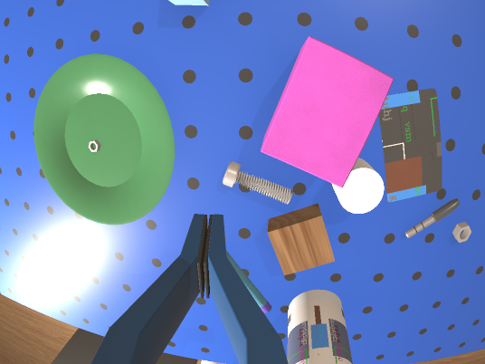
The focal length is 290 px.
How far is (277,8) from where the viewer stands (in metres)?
0.18

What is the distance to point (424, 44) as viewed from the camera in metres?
0.17

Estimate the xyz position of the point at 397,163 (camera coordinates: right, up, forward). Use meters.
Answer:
(0.124, 0.014, 0.207)

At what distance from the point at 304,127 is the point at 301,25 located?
0.09 m

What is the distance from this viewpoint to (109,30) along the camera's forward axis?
19.9 centimetres

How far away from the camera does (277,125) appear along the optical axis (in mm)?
154

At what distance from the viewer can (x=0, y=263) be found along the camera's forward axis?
32.6 centimetres

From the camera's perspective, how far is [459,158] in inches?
7.80

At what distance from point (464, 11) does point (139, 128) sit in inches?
11.40

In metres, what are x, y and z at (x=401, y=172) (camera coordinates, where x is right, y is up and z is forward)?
(0.128, 0.007, 0.209)

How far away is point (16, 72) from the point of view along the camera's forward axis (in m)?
0.22

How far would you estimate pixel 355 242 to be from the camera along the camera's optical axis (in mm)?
235

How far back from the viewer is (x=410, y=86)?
0.19 m

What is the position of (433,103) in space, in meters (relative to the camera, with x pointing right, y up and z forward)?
(0.152, 0.059, 0.187)
